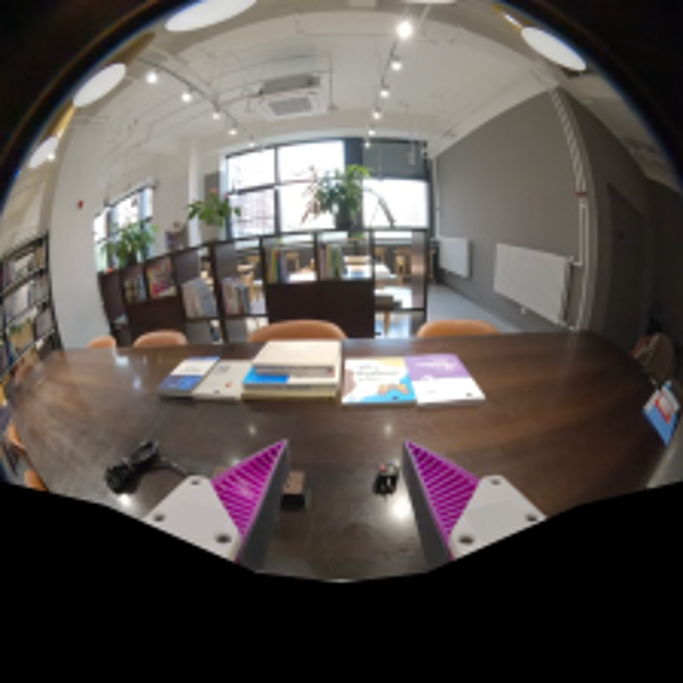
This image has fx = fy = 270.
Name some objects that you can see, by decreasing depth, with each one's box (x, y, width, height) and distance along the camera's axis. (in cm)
1. white radiator: [439, 238, 31, 39], 488.7 cm
2. white radiator: [494, 244, 76, 82], 247.0 cm
3. dark wooden bookshelf: [98, 229, 332, 119], 186.3 cm
4. green potted plant: [189, 189, 52, 49], 186.0 cm
5. green potted plant: [302, 165, 91, 64], 170.3 cm
6. orange chair: [134, 329, 55, 19], 119.0 cm
7. orange chair: [250, 320, 98, 22], 115.5 cm
8. orange chair: [418, 320, 82, 18], 113.9 cm
9. blue white book: [159, 357, 61, 39], 81.0 cm
10. thick white book: [192, 360, 58, 42], 79.5 cm
11. thick white book: [253, 342, 89, 36], 75.6 cm
12. purple white book: [406, 354, 79, 52], 74.6 cm
13. blue white book: [244, 360, 98, 30], 71.4 cm
14. small brown box: [281, 470, 24, 36], 39.9 cm

